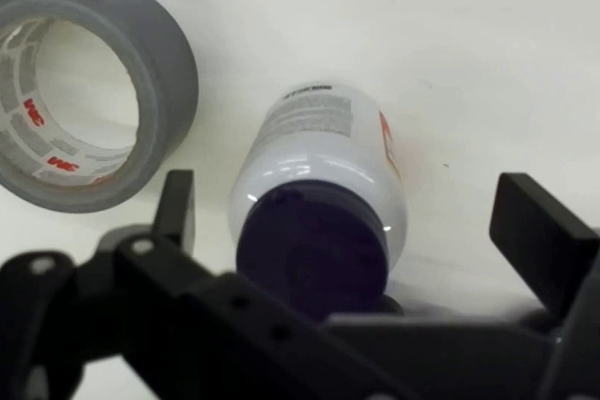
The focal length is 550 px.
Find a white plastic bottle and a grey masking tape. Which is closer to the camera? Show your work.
White plastic bottle: at (319, 211), depth ≈ 16.1 cm
Grey masking tape: at (74, 177), depth ≈ 25.8 cm
Compare the depths: 16.1 < 25.8
Answer: white plastic bottle
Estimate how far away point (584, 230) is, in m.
0.12
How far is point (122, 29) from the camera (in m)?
0.22
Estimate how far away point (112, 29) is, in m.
0.22
